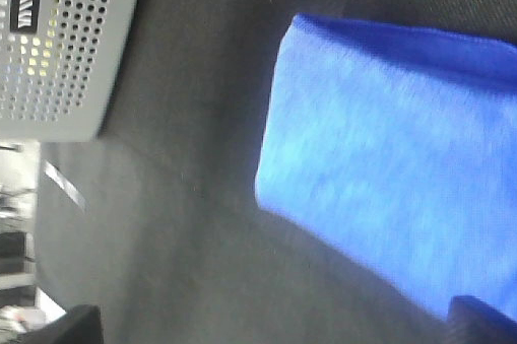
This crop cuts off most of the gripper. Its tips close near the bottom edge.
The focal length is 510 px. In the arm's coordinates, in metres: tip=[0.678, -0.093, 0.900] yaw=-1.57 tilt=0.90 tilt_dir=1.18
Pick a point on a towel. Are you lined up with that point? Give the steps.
Towel: pixel (430, 151)
Going straight down, the gripper lands at: (492, 276)
Error right in the picture: about -0.027 m
Error up in the picture: about 0.049 m
Picture right, in the arm's axes = (cos(yaw), sin(yaw)) = (cos(-1.57), sin(-1.57)) = (0.001, -1.000)
Picture up, in the arm's axes = (-sin(yaw), cos(yaw)) = (1.000, 0.001)
Move = error right * picture right + error up * picture up = -0.027 * (0.001, -1.000) + 0.049 * (1.000, 0.001) = (0.049, 0.027) m
Target = tip + move = (0.678, -0.093) + (0.049, 0.027) = (0.727, -0.066) m
Distance to move = sqrt(0.049^2 + 0.027^2) = 0.056 m
Lined up (within 0.02 m)? 0.056 >= 0.02, so no
